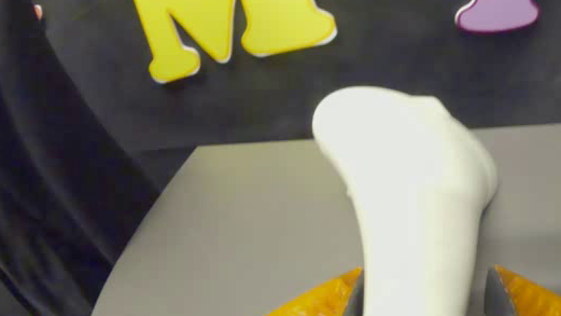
nearest to cam (the spot at pixel <277, 283>|the spot at pixel <164, 122>): The spot at pixel <277, 283>
lens-to-spot at pixel <255, 31> distance: 0.51 m
spatial distance the spot at pixel <341, 218> to the spot at pixel <277, 283>: 0.07 m
estimated 3D distance, the spot at pixel <438, 37> to the spot at pixel <200, 50>: 0.39 m
proximity winner the spot at pixel <200, 50> vs the spot at pixel <341, 218>: The spot at pixel <341, 218>
